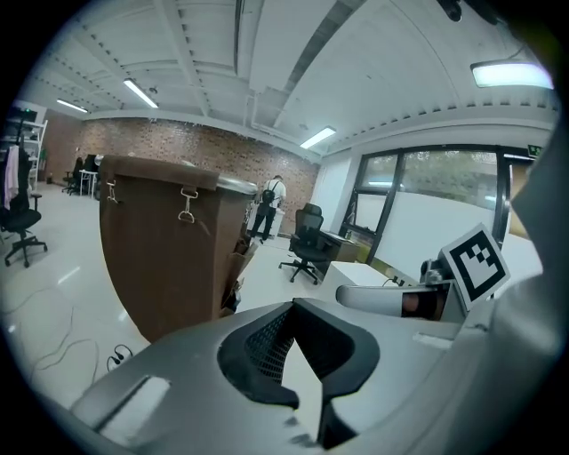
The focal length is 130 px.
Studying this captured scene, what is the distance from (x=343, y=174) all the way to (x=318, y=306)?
127.32 inches

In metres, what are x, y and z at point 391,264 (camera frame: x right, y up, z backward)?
(1.670, -0.570, -1.786)

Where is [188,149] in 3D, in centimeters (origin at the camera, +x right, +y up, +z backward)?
(-258.0, 207.0, -272.7)

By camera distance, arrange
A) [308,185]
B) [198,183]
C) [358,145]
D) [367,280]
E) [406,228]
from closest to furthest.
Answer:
[198,183] < [367,280] < [406,228] < [358,145] < [308,185]

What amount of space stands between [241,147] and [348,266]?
3.59m

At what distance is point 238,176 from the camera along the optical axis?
323.6 centimetres

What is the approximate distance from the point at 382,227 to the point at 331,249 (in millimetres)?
1049

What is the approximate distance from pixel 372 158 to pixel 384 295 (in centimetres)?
332.3

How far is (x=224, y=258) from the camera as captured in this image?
0.28 meters

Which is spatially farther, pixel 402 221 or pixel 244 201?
pixel 402 221

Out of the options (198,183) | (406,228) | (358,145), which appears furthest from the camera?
(358,145)

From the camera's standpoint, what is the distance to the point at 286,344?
0.09m

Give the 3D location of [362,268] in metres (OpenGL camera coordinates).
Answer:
(0.917, -0.489, -1.474)

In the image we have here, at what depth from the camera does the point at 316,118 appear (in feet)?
7.27

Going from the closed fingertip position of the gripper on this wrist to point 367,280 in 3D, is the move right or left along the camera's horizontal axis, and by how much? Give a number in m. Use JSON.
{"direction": "right", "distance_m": 0.794}

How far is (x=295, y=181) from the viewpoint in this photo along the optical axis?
3653 millimetres

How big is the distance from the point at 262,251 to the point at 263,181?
1.95 metres

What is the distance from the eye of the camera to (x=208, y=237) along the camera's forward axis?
0.23m

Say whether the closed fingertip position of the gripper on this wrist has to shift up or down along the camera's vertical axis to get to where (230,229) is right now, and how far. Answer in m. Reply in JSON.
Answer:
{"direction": "up", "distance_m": 0.051}

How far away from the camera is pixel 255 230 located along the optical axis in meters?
3.00

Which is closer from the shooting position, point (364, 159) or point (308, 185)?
point (364, 159)

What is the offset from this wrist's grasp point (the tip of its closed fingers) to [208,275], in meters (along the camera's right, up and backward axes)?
(-0.173, -0.044, -0.140)

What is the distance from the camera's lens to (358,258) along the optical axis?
241.3 centimetres

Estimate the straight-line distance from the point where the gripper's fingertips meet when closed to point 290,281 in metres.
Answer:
1.80

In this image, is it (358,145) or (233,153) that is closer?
(358,145)

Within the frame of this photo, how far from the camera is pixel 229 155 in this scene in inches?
120.50

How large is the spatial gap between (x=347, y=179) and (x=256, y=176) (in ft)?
7.37
